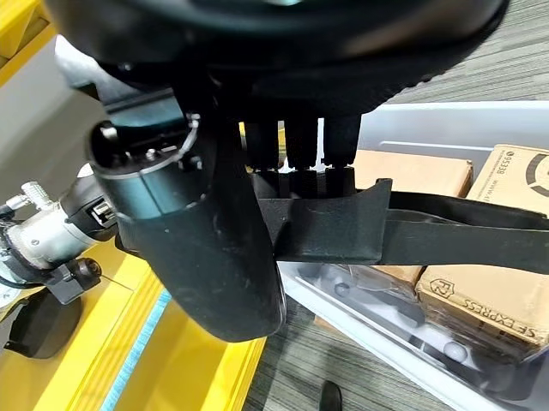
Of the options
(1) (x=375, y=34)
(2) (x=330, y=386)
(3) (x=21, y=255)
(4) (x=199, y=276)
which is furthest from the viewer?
(2) (x=330, y=386)

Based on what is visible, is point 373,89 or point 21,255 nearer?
point 373,89

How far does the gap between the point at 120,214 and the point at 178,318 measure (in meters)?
0.71

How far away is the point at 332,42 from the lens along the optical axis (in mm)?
55

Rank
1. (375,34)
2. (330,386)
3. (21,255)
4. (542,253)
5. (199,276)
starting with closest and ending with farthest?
(375,34) → (199,276) → (542,253) → (21,255) → (330,386)

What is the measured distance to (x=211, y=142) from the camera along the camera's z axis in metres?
0.07

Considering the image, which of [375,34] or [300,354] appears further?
[300,354]

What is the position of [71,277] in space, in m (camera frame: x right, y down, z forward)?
(-0.206, 0.066, 0.263)

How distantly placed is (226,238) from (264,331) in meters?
0.05

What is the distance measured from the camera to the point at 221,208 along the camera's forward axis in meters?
0.07

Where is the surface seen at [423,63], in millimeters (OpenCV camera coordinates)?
(35, -35, 61)

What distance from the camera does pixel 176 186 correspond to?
6.1cm

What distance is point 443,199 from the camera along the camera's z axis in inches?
5.60

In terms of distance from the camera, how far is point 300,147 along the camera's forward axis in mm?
118

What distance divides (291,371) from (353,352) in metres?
0.21

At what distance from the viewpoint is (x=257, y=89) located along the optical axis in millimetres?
66

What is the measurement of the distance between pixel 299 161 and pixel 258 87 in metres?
0.06

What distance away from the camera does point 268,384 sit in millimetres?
824

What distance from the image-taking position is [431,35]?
0.06m

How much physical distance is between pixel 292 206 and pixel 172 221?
5.1 cm

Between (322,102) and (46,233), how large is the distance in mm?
289

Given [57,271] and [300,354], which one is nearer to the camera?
[57,271]

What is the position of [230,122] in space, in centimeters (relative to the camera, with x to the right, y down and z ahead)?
(-1.3, -2.6, 7.4)
